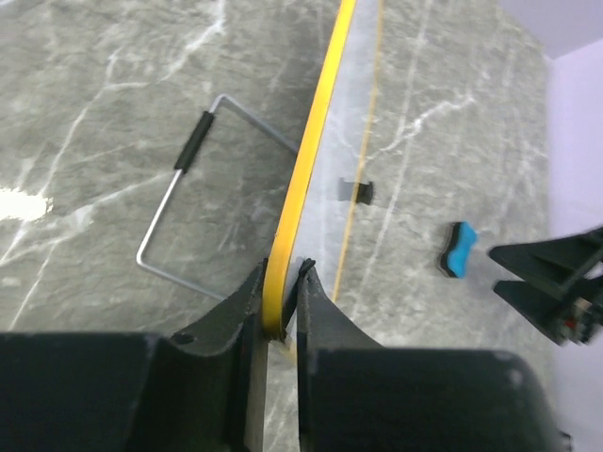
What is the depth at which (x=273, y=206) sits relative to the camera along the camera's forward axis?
33.0 centimetres

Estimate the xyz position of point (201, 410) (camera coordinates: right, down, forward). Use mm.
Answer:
(-16, 29, 58)

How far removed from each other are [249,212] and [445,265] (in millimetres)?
260

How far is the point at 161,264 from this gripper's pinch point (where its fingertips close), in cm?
15.7

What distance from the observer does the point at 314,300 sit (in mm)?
102

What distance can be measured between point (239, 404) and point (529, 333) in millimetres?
644

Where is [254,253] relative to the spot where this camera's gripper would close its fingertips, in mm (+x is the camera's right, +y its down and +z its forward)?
(-33, 4, 167)

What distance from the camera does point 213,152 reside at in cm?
30.2

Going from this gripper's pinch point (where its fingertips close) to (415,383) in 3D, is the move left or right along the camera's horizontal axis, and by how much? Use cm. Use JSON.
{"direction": "right", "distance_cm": 1.6}

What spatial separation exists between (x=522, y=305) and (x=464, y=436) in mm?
433

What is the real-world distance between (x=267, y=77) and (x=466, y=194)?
32.5cm

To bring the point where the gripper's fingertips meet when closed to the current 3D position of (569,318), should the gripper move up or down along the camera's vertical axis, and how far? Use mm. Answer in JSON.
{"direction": "down", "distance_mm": 66}

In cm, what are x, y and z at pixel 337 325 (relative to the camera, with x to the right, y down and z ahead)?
(0.9, 2.3, 8.6)

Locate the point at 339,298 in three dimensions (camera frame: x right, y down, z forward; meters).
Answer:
(0.039, 0.069, 0.367)

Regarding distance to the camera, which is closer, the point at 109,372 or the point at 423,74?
the point at 109,372

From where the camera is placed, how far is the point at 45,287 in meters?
0.231

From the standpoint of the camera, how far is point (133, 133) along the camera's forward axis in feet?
0.879

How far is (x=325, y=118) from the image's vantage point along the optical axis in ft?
0.442

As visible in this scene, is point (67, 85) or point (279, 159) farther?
point (279, 159)

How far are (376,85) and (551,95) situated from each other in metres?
0.500

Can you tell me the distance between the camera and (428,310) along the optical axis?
0.442 meters

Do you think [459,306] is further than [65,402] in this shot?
Yes

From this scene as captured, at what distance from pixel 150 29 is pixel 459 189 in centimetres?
40.9

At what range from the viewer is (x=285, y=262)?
115 millimetres

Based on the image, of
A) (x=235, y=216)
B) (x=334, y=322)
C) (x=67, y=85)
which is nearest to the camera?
(x=334, y=322)

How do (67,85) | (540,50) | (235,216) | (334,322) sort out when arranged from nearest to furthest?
(334,322) < (67,85) < (235,216) < (540,50)

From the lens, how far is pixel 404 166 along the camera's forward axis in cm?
43.7
